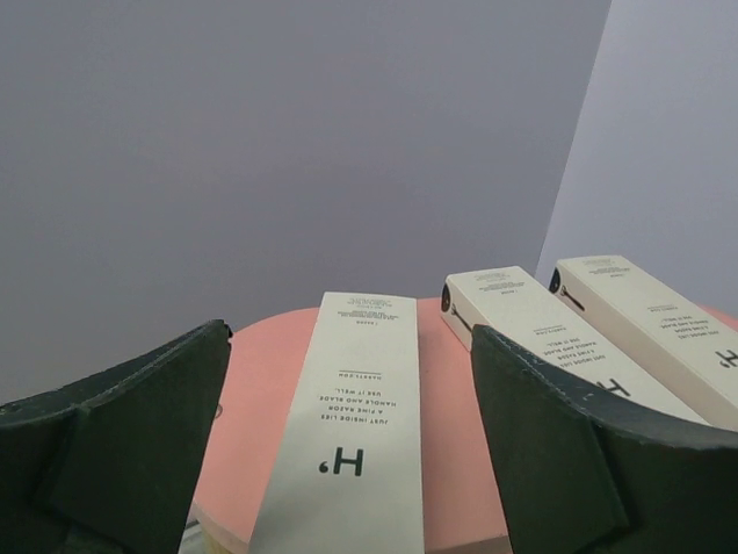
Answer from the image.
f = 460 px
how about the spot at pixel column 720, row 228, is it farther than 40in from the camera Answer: no
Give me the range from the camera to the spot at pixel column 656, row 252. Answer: about 19.7in
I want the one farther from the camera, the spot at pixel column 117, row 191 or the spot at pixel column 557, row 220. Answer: the spot at pixel column 557, row 220
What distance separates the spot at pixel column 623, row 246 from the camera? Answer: about 20.8in
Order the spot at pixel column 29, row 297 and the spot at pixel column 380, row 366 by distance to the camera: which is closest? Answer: the spot at pixel column 380, row 366
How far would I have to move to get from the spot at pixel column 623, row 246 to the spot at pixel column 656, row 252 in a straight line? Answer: about 1.4in
